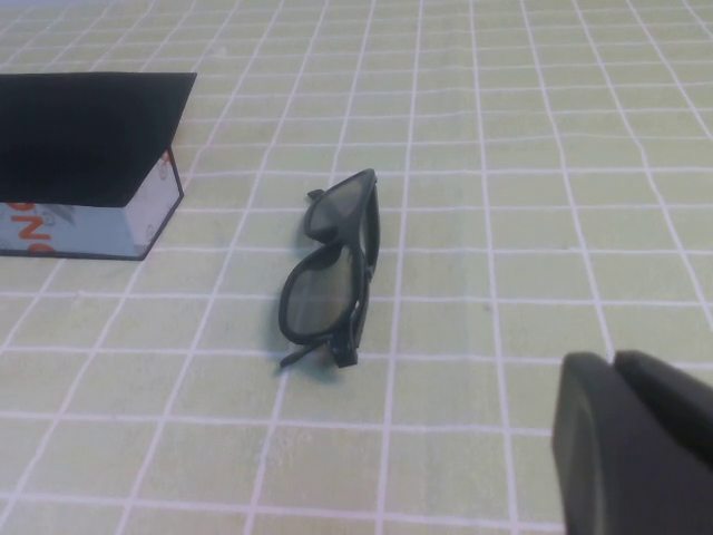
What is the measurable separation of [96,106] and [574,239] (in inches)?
11.52

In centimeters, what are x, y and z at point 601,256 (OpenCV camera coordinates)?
(13.7, -1.0, 36.4)

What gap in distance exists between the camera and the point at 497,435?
27.8cm

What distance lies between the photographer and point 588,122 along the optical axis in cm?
48.2

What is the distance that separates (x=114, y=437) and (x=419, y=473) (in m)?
0.130

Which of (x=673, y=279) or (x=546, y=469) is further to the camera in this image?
(x=673, y=279)

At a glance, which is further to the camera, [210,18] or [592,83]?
[210,18]

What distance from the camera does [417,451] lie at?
274mm

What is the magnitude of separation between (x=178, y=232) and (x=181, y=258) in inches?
0.99

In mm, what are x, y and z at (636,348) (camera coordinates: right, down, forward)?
(134, 34, 312)

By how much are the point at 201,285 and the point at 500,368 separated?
0.164 m

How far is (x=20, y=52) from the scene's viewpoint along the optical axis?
646 mm

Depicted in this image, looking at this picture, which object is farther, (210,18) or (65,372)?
(210,18)

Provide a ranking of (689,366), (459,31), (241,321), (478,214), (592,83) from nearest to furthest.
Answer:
(689,366), (241,321), (478,214), (592,83), (459,31)

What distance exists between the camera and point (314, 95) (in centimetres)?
54.1

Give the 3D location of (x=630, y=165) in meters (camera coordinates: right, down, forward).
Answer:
(0.182, -0.070, 0.434)

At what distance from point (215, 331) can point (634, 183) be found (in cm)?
27.1

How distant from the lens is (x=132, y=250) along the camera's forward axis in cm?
38.1

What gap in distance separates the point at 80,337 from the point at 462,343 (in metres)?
0.189

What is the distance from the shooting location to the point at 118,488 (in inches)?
10.56

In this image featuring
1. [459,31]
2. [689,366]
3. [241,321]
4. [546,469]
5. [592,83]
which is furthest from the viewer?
[459,31]

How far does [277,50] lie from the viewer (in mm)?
618

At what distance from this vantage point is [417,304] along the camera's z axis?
34.2cm
